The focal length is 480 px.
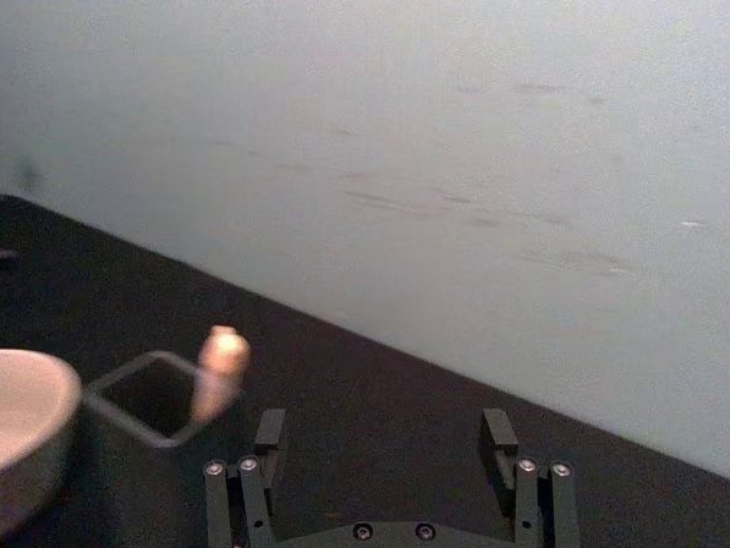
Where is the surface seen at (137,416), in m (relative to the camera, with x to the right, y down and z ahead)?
(-0.132, 0.082, 0.276)

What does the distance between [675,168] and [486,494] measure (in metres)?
0.287

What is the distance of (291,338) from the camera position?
52.6 centimetres

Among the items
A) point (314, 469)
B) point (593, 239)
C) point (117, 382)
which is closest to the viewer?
point (117, 382)

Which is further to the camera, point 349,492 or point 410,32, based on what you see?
point 410,32

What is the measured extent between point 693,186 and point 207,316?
478mm

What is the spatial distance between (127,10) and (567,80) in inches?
20.13

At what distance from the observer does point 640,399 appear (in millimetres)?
434

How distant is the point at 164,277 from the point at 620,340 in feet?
1.717

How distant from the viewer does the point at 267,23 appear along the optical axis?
19.14 inches

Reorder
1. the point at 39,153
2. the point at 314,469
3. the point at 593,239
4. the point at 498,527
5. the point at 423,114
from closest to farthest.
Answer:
the point at 498,527 < the point at 314,469 < the point at 593,239 < the point at 423,114 < the point at 39,153

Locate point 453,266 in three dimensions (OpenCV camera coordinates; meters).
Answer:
(0.087, -0.008, 0.477)

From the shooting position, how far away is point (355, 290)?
1.789ft

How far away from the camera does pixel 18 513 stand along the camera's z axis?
0.290 meters

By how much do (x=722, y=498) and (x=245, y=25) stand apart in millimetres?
617

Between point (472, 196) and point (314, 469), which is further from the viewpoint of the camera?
point (472, 196)

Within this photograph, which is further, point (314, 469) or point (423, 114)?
point (423, 114)

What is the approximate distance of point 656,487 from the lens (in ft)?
1.288

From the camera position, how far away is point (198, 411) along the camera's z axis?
0.262 meters

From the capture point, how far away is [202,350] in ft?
1.597

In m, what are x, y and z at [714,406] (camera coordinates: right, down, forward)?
(0.296, 0.113, 0.407)

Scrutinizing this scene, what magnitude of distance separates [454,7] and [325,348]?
1.128ft

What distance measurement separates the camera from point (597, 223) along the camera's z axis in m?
0.401
